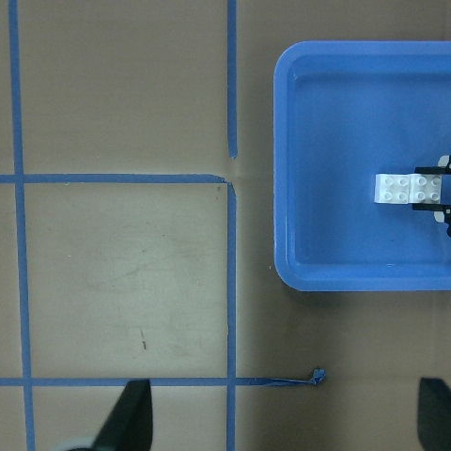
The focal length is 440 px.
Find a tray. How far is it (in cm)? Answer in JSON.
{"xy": [365, 110], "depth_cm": 49.1}
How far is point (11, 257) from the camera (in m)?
0.502
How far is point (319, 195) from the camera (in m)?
0.499
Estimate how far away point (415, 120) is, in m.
0.493
